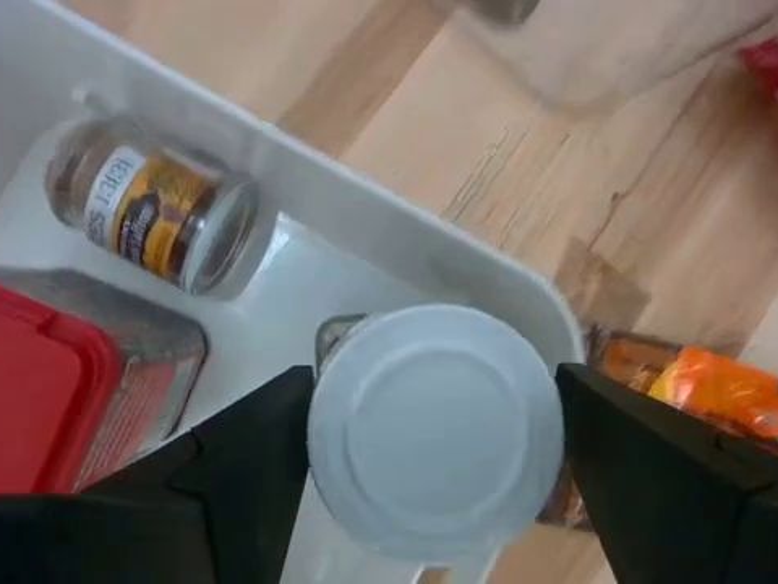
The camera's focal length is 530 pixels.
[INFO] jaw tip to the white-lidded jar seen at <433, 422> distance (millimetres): 19
